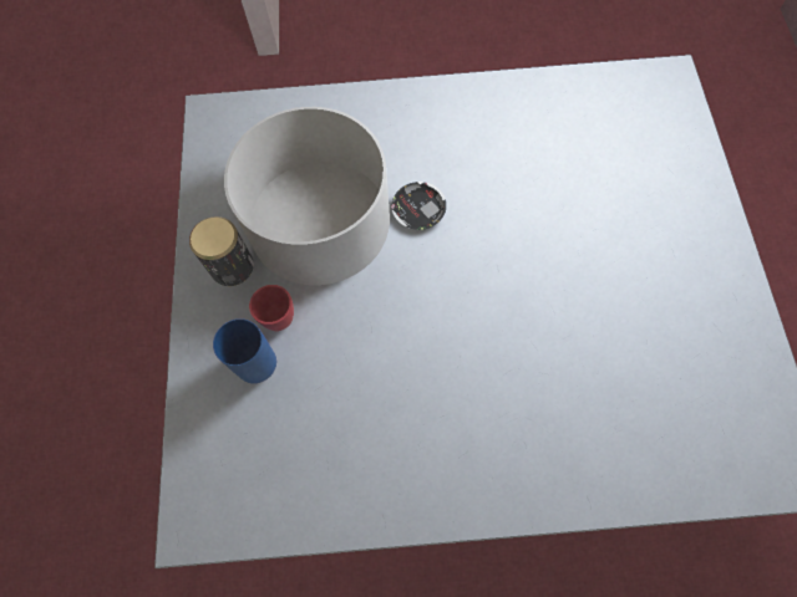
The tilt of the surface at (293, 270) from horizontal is 90 deg.
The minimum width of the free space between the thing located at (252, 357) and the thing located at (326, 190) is 11.3 centimetres.
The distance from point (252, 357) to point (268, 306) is 8.8 centimetres.
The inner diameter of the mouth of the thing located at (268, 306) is 5.9 centimetres.
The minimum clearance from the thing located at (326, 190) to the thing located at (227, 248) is 0.8 centimetres.
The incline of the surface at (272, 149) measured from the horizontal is 90 deg.
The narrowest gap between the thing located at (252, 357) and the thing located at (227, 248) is 10.5 centimetres.
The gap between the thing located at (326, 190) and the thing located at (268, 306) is 3.1 centimetres.
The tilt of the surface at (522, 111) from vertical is 90 deg.
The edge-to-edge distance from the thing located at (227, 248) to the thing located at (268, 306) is 5.3 centimetres.
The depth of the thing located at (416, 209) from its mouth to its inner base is 1.2 centimetres.
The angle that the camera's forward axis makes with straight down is 22 deg.
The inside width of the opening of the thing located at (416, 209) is 8.5 centimetres.
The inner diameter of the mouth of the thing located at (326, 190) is 23.6 centimetres.
